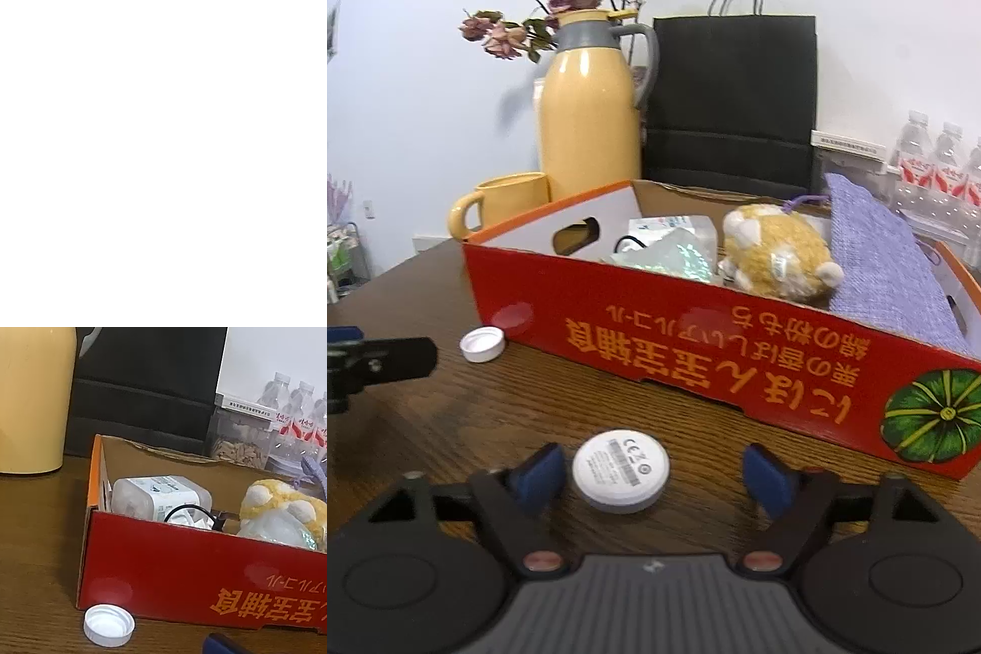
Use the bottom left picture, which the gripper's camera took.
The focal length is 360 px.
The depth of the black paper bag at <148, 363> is 56 cm.
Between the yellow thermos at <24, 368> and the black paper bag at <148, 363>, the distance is 23 cm.
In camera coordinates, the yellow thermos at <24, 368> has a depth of 39 cm.
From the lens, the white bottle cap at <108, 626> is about 20 cm away.
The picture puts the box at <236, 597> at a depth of 23 cm.
